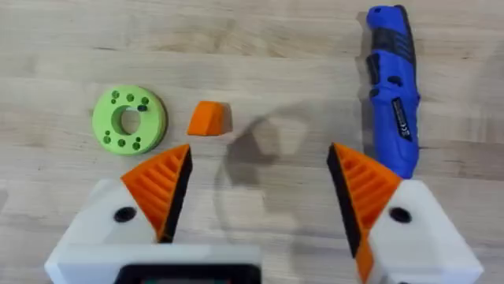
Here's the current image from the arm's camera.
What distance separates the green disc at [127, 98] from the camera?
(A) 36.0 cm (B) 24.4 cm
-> (A) 36.0 cm
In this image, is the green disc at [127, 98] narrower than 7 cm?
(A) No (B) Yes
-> (A) No
